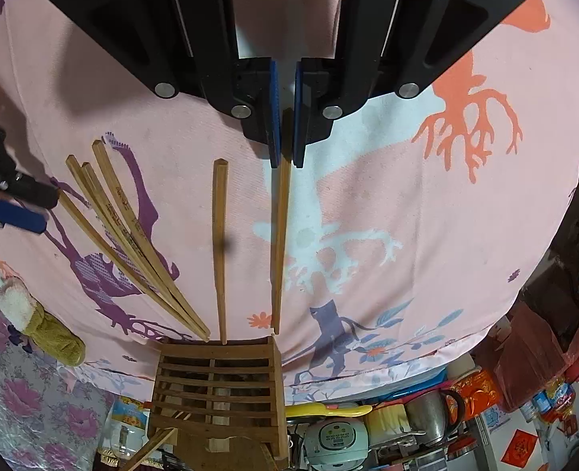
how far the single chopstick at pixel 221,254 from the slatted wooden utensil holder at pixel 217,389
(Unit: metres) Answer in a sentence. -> The distance separating the single chopstick at pixel 221,254 and the slatted wooden utensil holder at pixel 217,389 is roughly 0.158 m.
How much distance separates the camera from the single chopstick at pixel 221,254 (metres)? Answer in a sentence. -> Along the camera's viewing axis, the single chopstick at pixel 221,254 is 0.169 m out.
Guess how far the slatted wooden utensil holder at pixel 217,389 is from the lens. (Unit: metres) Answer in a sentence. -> In camera coordinates, the slatted wooden utensil holder at pixel 217,389 has a depth of 0.214 m.
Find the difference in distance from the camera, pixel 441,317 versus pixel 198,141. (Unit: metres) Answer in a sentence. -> From the viewpoint, pixel 441,317 is farther than pixel 198,141 by approximately 0.141 m.
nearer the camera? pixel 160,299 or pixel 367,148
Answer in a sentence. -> From the camera's viewpoint, the closer of pixel 160,299 and pixel 367,148 is pixel 367,148.
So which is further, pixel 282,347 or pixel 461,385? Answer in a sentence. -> Between pixel 461,385 and pixel 282,347, the one that lies farther from the camera is pixel 461,385.
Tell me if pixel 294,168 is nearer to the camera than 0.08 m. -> no
